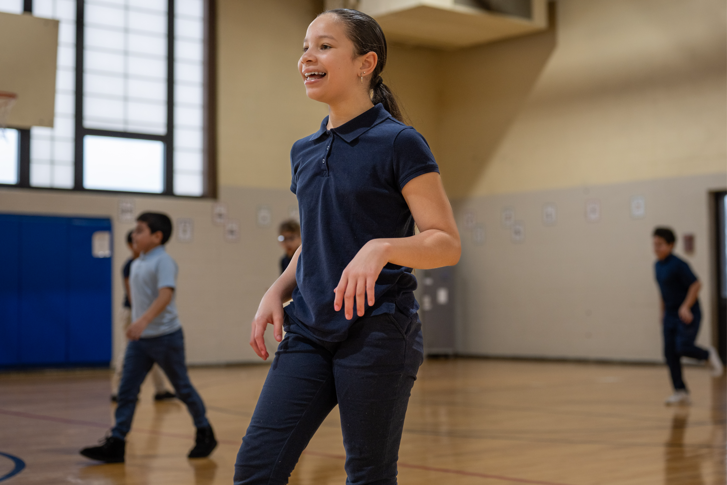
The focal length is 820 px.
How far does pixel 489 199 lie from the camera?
13.6 metres

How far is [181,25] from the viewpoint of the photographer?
39.3 ft

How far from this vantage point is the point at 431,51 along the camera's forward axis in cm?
1433

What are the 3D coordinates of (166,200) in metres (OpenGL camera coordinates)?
(-2.76, 0.59, -11.53)

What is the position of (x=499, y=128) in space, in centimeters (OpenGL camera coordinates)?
(224, 187, -1352)

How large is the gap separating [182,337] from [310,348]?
11.3 feet

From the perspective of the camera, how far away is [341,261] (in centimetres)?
188

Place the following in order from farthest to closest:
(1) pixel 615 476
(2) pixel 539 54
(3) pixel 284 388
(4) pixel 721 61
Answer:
(2) pixel 539 54, (4) pixel 721 61, (1) pixel 615 476, (3) pixel 284 388

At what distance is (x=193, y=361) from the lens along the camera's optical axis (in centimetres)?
1177

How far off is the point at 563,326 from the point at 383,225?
441 inches

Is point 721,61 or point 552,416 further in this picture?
point 721,61

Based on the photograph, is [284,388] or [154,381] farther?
[154,381]

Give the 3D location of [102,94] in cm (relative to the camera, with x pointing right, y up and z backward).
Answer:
(-358, 203, -1126)

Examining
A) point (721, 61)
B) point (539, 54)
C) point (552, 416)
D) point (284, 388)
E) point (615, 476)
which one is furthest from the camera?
point (539, 54)

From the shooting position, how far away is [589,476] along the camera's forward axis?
14.5 ft

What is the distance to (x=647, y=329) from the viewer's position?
38.0 ft

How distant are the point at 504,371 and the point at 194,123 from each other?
5.66 meters

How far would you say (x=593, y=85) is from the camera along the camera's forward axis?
12312mm

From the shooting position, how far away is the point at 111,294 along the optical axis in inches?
437

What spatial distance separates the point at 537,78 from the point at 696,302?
20.3 ft

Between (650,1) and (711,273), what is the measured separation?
3.92 metres

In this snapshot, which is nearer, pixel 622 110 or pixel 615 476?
pixel 615 476

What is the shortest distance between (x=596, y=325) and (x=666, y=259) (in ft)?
14.7
